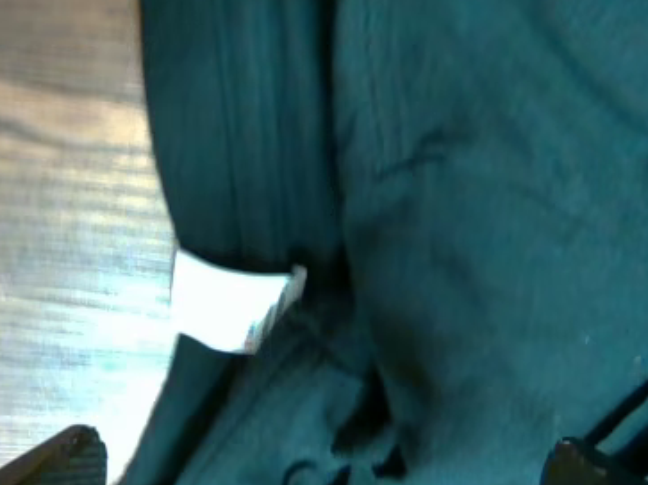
From the camera's view, is the gripper positioned to the right of the dark fabric at (547, 129)? Return JSON.
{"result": false}
Relative to the small white label at (229, 304), how far left/right, up/down and forward/back is the dark fabric at (547, 129), using the camera's directions? [inches] No need to be exact. Use signs: + is right and up and forward. Return JSON.
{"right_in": 3, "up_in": 2, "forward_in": -1}
